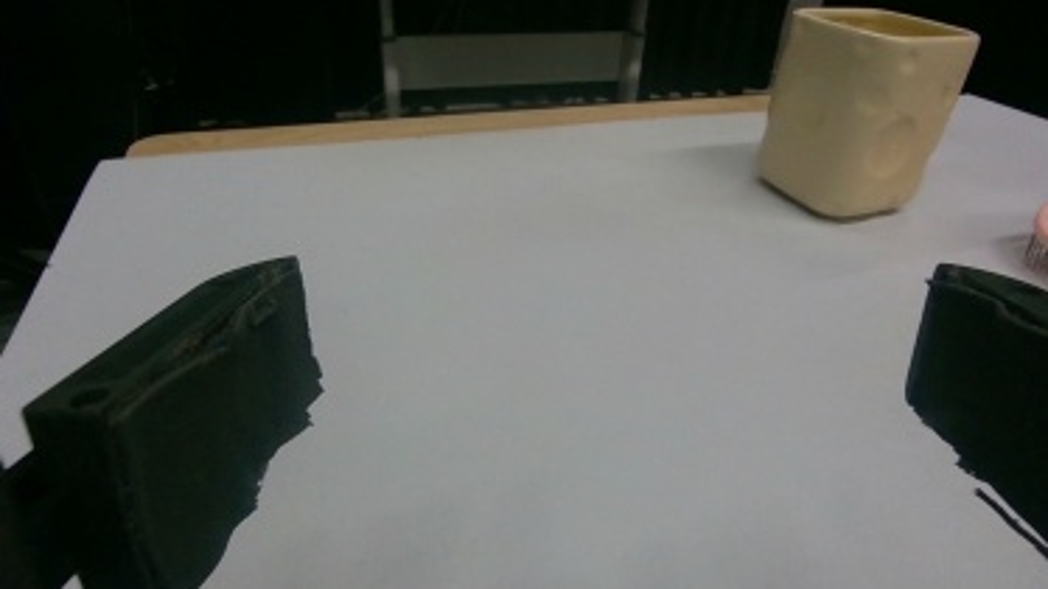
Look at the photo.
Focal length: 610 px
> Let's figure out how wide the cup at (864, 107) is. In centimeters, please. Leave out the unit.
10.0
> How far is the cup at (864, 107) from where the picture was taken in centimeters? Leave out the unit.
33.4
